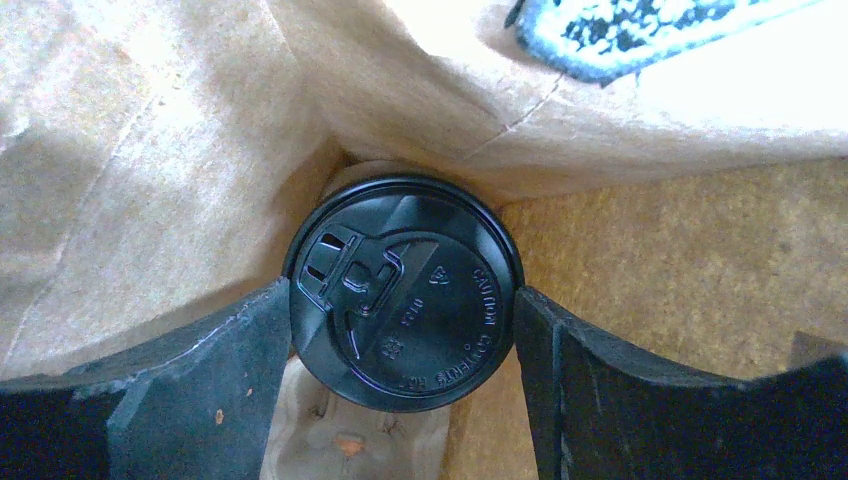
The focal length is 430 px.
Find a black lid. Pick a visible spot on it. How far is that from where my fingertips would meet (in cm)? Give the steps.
Where the fingertips would meet: pixel (402, 289), depth: about 14.9 cm
Black lid: pixel (404, 272), depth: about 13.6 cm
Forward = object depth - fingertip depth = 13.6 - 14.9 = -1.3 cm
Right of the fingertips: about 0.1 cm
Down from the fingertips: about -0.7 cm
Total distance = sqrt(forward^2 + right^2 + down^2) = sqrt((-1.3)^2 + 0.1^2 + (-0.7)^2) = 1.5 cm
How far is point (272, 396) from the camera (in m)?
0.126
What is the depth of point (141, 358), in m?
0.081
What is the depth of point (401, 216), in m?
0.134
